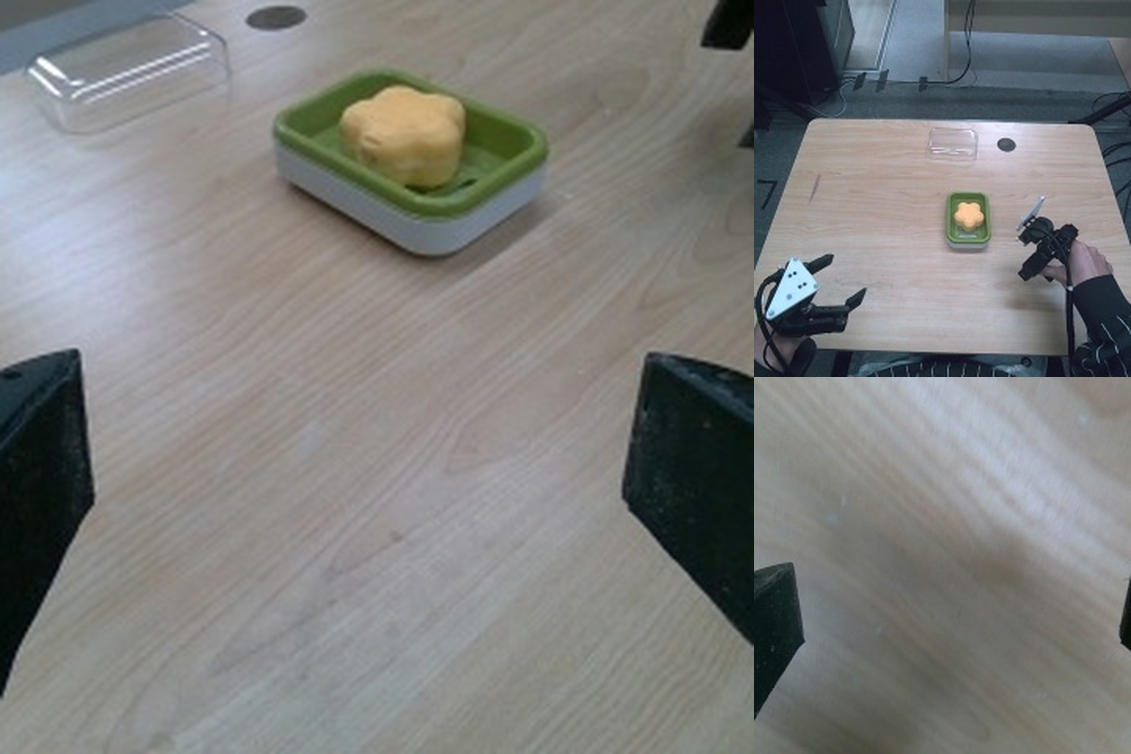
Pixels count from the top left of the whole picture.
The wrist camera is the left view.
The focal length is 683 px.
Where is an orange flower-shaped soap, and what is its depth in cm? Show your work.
Position in the image: (397, 133)
Edges: (344, 136), (463, 136)
Size in the image = 463 - 344 = 119 px
Actual size ≈ 6.2 cm
Depth = focal length × actual size / size in the image = 683 × 6.2 / 119 = 35.6 cm
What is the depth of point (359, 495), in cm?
25.8
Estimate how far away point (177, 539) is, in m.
0.253
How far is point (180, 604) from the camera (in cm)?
23.6
